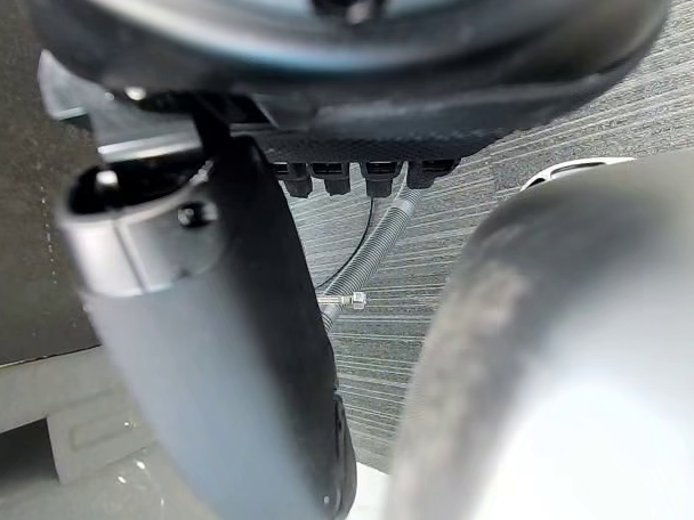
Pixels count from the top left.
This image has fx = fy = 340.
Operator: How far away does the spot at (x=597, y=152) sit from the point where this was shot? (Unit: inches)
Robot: 20.9 in
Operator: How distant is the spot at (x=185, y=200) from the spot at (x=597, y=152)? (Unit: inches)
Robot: 25.9 in
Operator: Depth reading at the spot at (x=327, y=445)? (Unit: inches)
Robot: 2.9 in
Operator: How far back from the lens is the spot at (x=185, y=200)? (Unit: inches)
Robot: 1.8 in
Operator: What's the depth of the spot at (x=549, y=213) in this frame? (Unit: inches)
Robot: 6.5 in
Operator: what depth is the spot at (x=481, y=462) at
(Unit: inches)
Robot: 4.4 in
